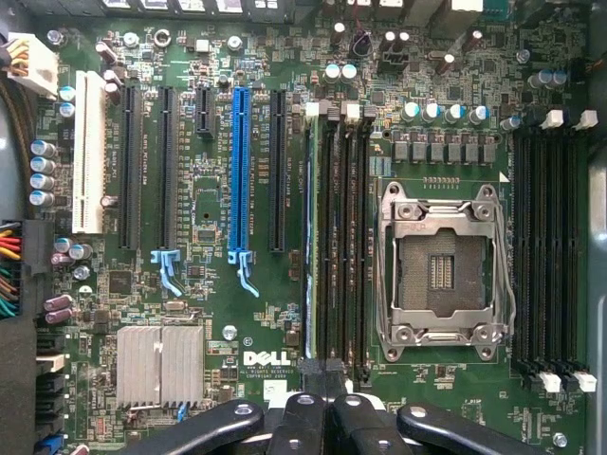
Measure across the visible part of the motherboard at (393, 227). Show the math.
Actual span ≈ 31.1 cm
Opposite edges: (54, 227), (584, 227)
Span in the image = 584 − 54 = 530 px
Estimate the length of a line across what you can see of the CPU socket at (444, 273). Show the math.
Actual span ≈ 8.4 cm
Opposite edges: (444, 200), (444, 345)
Span in the image = 345 − 200 = 145 px
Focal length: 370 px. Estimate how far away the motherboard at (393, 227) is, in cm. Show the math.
Distance from the camera = focal length × actual span ÷ span in the image = 370 × 31.1 ÷ 530 = 21.7 cm
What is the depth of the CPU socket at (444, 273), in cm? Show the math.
Distance from the camera = focal length × actual span ÷ span in the image = 370 × 8.4 ÷ 145 = 21.4 cm
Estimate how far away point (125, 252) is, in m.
0.212
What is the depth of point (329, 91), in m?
0.219
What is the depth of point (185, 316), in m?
0.212
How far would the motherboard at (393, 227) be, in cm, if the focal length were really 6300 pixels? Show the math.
Distance from the camera = focal length × actual span ÷ span in the image = 6300 × 31.1 ÷ 530 = 369.7 cm
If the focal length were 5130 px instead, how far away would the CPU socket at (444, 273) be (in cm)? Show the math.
Distance from the camera = focal length × actual span ÷ span in the image = 5130 × 8.4 ÷ 145 = 297.2 cm
